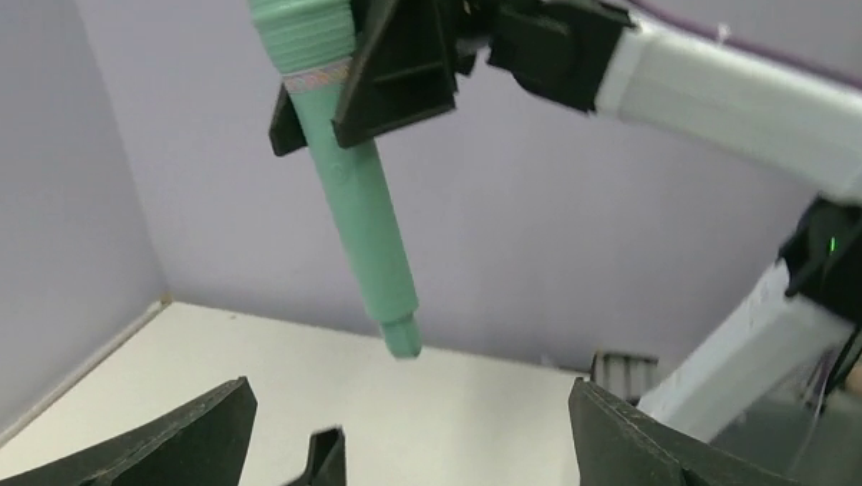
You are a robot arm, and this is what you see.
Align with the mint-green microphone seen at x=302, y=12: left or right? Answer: Looks like left.
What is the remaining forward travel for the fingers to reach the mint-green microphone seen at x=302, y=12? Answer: 172 mm forward.
